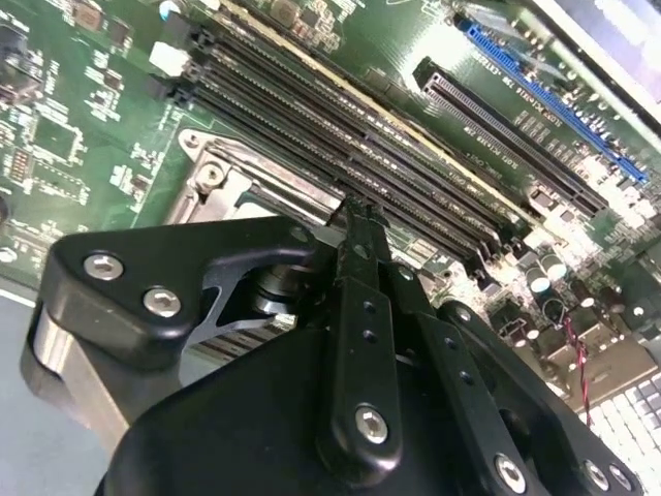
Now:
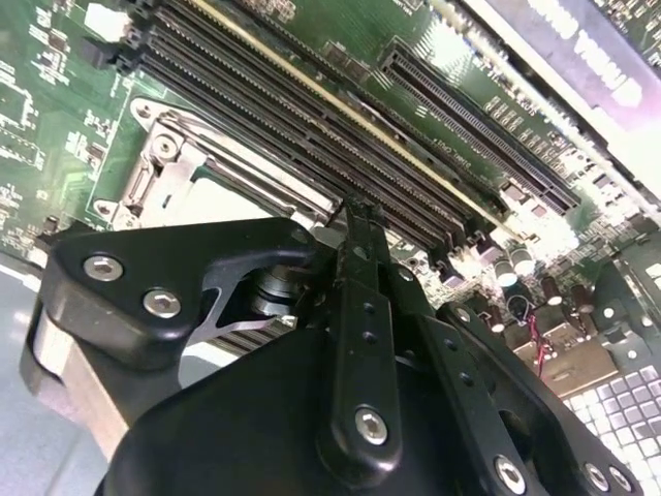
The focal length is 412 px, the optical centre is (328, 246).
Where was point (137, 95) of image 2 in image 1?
[185, 127]
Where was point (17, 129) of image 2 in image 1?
[64, 166]
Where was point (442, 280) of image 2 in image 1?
[481, 288]
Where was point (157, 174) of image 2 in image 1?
[202, 201]
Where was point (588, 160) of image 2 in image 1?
[611, 165]
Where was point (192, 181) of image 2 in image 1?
[236, 206]
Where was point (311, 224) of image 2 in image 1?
hidden
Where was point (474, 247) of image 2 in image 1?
[510, 254]
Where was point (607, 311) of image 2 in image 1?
[637, 310]
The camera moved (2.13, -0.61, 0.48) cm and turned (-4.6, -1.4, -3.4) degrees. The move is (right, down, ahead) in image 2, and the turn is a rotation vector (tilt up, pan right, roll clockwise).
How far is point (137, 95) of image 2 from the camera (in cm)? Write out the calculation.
In image 1: (185, 127)
Lens distortion: small
Without the rotation = (185, 127) rotated by (4.6, 1.4, 3.4) degrees = (201, 83)
Disparity in x = 201 - 137 = 64 px
Pixels from centre = 201 - 328 = -127 px
Depth = (focal length × move right - pixels from centre × move ahead) / disparity = (412 × 2.13 - (-127) × 0.48) / 64 = (877.56 - (-60.96)) / 64 = 938.52 / 64 = 14.7 cm
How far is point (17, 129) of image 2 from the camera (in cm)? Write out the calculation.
In image 1: (64, 166)
Lens distortion: small
Without the rotation = (64, 166) rotated by (4.6, 1.4, 3.4) degrees = (79, 117)
Disparity in x = 79 - 17 = 62 px
Pixels from centre = 79 - 328 = -249 px
Depth = (focal length × move right - pixels from centre × move ahead) / disparity = (412 × 2.13 - (-249) × 0.48) / 62 = (877.56 - (-119.52)) / 62 = 997.08 / 62 = 16.1 cm
